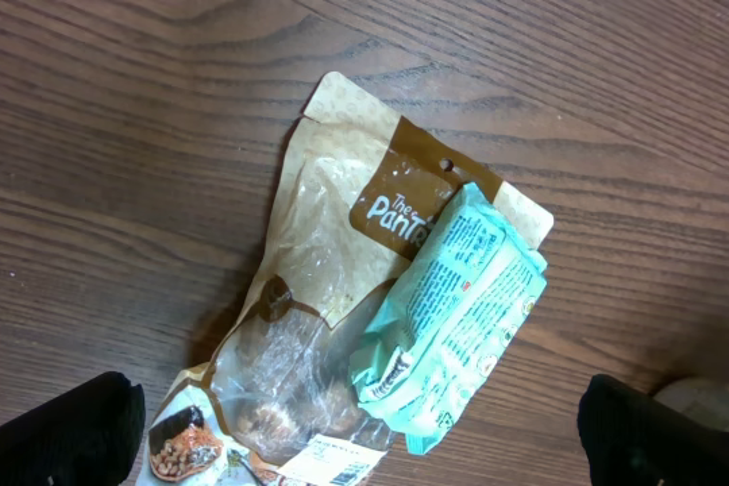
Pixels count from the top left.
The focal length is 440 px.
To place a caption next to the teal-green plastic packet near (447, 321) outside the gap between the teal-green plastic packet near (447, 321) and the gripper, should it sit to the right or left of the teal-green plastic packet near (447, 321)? right
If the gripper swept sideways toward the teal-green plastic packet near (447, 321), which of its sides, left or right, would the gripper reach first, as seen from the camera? left
